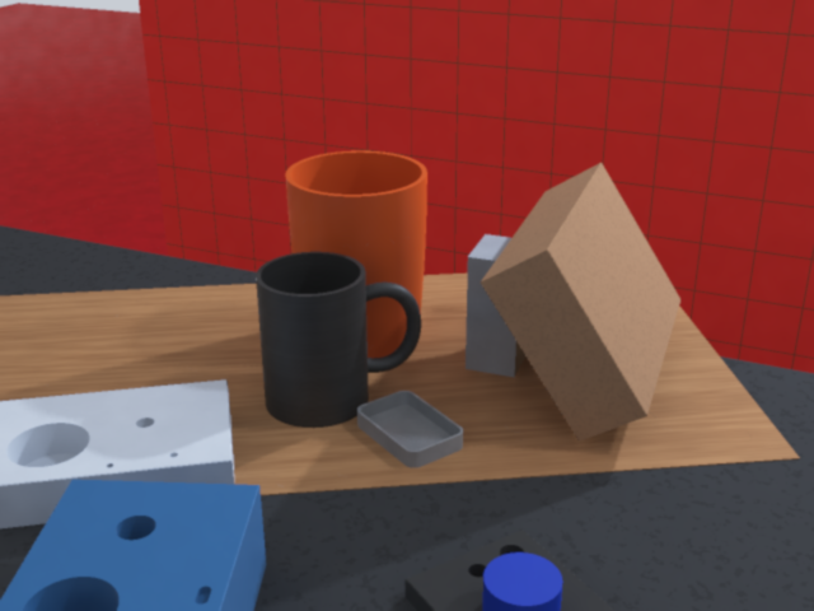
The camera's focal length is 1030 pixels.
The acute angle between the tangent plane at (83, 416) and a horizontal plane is 0°.
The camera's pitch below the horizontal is 26°.
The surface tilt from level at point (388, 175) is 89°.
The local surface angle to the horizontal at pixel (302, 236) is 88°.
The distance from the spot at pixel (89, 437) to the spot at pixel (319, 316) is 6.0 in.
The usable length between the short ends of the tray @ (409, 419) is 2.4 in.
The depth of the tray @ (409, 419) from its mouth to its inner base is 0.4 in.
